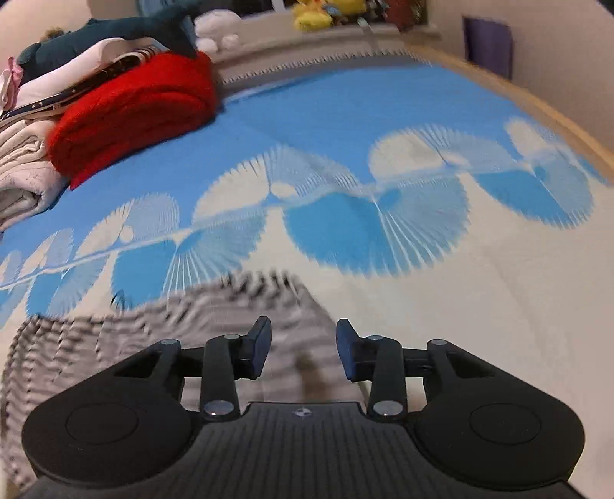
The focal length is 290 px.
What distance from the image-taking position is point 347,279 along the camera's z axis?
12.11 inches

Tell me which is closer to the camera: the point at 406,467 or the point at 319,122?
the point at 406,467

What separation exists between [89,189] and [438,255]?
0.903 meters

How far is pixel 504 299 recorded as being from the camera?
250mm

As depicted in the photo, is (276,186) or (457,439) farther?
(276,186)

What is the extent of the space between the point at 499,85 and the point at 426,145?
0.469m

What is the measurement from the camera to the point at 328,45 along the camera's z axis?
99.2cm

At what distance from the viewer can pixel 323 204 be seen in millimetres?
398

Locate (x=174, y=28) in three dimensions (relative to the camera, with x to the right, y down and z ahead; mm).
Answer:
(-419, -734, 620)

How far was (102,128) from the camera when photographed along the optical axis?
61.5 cm

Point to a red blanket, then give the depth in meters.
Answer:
[134, 111], 0.615 meters

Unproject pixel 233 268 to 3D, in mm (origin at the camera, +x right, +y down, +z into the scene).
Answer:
(-91, 12, 352)

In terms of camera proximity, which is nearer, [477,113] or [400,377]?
[400,377]

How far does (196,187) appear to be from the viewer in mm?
503

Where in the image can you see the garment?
(115,338)

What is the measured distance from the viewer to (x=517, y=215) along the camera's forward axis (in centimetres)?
31.7

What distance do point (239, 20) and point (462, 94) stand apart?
1027 millimetres

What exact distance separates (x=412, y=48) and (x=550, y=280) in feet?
4.036

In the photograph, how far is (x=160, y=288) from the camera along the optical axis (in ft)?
1.167
